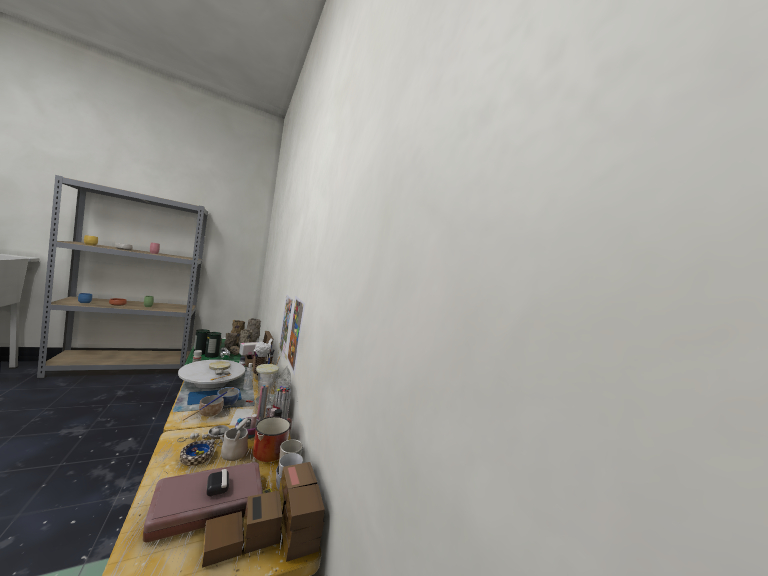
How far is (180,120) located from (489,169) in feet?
10.755

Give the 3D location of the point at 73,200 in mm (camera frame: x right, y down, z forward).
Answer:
(-2559, -721, 2312)

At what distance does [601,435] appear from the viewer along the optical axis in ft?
0.704

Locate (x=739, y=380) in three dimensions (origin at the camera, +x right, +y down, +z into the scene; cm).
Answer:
(20.3, 5.3, 16.0)

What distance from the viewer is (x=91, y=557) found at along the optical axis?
1022 millimetres

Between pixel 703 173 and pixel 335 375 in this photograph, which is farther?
pixel 335 375

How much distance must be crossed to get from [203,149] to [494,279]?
3251mm

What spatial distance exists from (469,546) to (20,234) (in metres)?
3.574

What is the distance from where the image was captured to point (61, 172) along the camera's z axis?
2261 millimetres

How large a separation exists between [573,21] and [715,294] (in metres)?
0.282

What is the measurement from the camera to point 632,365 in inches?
7.99

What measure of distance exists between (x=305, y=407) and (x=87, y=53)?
336.0cm

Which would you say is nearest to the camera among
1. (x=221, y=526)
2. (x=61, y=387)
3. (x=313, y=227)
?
(x=221, y=526)

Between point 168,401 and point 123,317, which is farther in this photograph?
point 123,317

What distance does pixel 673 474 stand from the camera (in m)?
0.179

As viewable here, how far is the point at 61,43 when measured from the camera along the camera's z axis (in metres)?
2.174

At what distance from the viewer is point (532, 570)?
0.247 m

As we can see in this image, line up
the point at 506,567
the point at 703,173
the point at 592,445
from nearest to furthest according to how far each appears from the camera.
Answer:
1. the point at 703,173
2. the point at 592,445
3. the point at 506,567

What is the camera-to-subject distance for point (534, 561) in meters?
0.247

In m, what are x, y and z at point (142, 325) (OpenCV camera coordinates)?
(-2.256, 0.350, 2.621)

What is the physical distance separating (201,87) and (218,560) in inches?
134.40

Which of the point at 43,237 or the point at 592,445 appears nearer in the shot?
the point at 592,445

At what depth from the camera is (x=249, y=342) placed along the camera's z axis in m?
1.899
